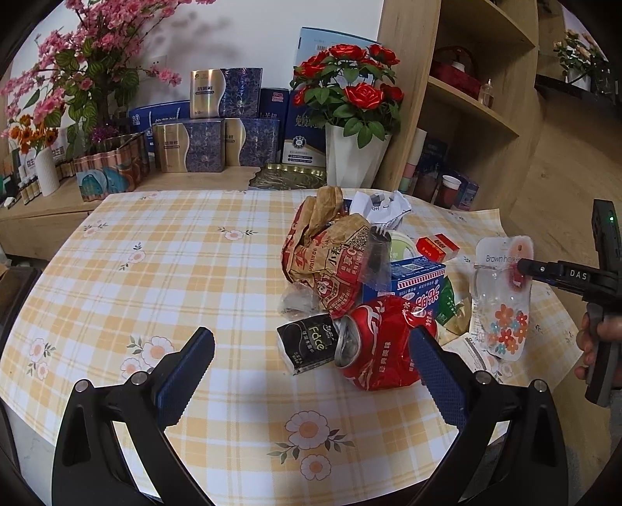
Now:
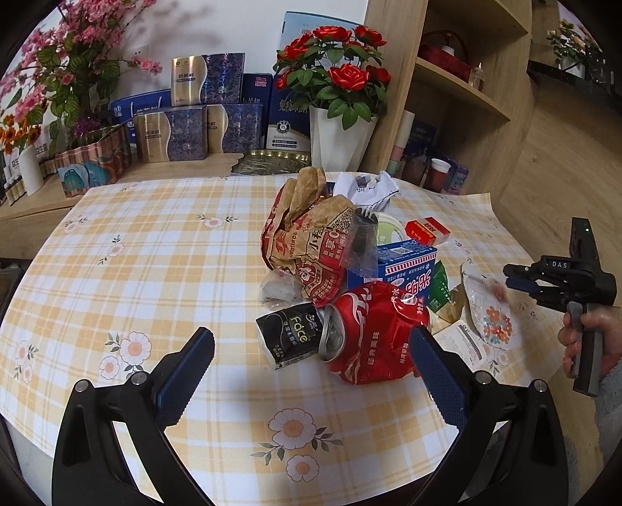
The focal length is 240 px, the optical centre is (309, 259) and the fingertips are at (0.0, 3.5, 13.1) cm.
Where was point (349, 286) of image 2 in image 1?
[364, 299]
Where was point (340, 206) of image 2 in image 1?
[356, 224]
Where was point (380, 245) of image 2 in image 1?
[393, 261]
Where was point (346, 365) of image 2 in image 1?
[359, 372]
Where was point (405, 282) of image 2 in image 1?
[415, 296]
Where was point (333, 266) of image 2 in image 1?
[350, 280]
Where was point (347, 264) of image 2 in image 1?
[363, 279]
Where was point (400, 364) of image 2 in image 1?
[410, 372]
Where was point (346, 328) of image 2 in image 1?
[361, 337]
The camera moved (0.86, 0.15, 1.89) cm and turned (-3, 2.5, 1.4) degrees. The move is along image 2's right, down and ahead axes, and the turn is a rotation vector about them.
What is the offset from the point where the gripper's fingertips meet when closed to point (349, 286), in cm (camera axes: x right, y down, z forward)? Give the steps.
Match in image 1: (364, 299)
Lens distortion: small
With the camera's turn undone = (364, 299) rotated by (3, -2.5, -1.4) degrees = (354, 285)
Parallax in x = 354 - 349 = 5 px, too small to triangulate
Depth by eye ~ 21.9 cm
Right of the camera = (x - centre x) * depth / focal length = (349 - 309) * 21.9 / 240 = 3.6 cm
Down from the camera = (y - centre y) * depth / focal length = (286 - 259) * 21.9 / 240 = 2.5 cm
Offset = (right, down, depth) - fingertips = (3.6, 2.5, 21.9) - (0.0, 3.5, 13.1) = (3.6, -1.0, 8.8) cm
Would the fingertips close on that exact spot? no
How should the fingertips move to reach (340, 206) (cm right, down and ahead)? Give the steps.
Match in image 1: (356, 224)
Lens distortion: small
With the camera's turn undone = (356, 224) rotated by (3, -2.5, -1.4) degrees = (345, 210)
Parallax in x = 345 - 340 = 5 px, too small to triangulate
Depth by eye ~ 26.6 cm
Right of the camera = (x - centre x) * depth / focal length = (340 - 309) * 26.6 / 240 = 3.4 cm
Down from the camera = (y - centre y) * depth / focal length = (206 - 259) * 26.6 / 240 = -5.9 cm
Offset = (right, down, depth) - fingertips = (3.4, -5.9, 26.6) - (0.0, 3.5, 13.1) = (3.4, -9.4, 13.5) cm
Would the fingertips close on that exact spot? no
